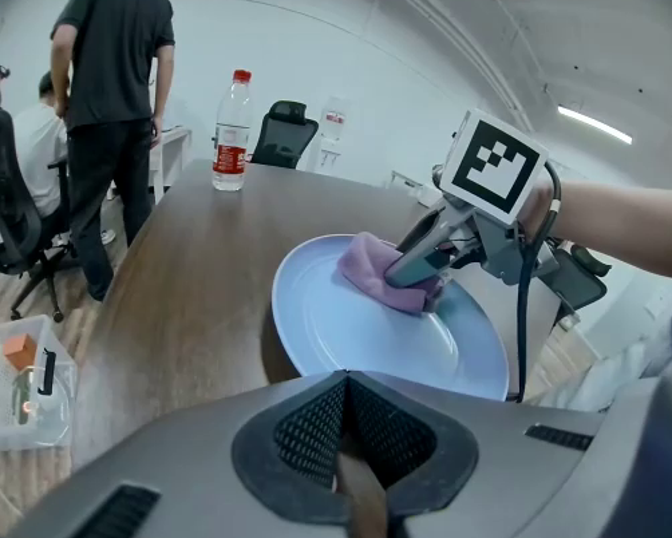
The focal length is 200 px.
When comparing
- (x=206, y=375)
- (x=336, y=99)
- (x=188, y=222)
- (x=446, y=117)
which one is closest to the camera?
(x=206, y=375)

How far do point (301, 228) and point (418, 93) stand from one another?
3424 mm

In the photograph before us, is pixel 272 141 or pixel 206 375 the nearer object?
pixel 206 375

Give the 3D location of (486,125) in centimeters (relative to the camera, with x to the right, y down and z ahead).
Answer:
(10.1, -10.0, 10.1)

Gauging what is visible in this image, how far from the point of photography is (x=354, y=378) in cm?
9.7

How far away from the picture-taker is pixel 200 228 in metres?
0.25

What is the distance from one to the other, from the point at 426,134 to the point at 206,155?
306.0cm

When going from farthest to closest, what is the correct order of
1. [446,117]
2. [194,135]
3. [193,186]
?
1. [446,117]
2. [194,135]
3. [193,186]

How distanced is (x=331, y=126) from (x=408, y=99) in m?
1.27

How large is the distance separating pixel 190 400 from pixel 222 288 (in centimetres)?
10.8

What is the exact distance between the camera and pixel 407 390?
82 mm

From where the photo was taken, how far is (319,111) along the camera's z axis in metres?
2.14

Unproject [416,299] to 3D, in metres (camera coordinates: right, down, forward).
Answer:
(0.092, 0.034, 0.219)

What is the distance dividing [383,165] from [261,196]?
9.360ft

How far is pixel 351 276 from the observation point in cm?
23.4

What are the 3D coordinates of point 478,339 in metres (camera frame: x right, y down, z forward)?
(0.159, 0.078, 0.190)

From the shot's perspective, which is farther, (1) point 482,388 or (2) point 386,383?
(1) point 482,388

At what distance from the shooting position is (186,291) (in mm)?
167

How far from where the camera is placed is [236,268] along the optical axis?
0.21 meters

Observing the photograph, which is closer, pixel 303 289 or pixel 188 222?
pixel 303 289

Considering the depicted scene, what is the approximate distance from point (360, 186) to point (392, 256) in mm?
606

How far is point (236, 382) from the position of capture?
0.12 m

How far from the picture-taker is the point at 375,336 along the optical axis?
18.8 cm
